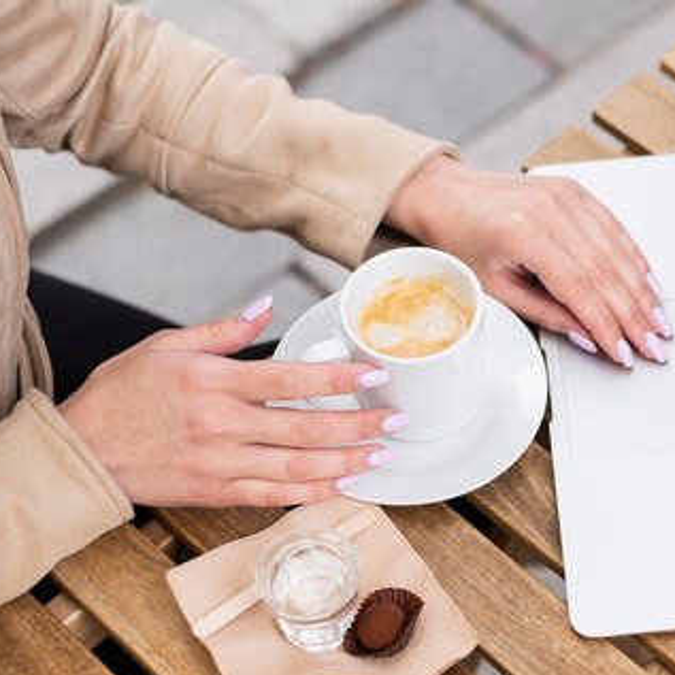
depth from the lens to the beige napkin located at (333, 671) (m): 1.11
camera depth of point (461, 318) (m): 1.19
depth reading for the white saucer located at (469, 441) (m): 1.21
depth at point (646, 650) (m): 1.17
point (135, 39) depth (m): 1.31
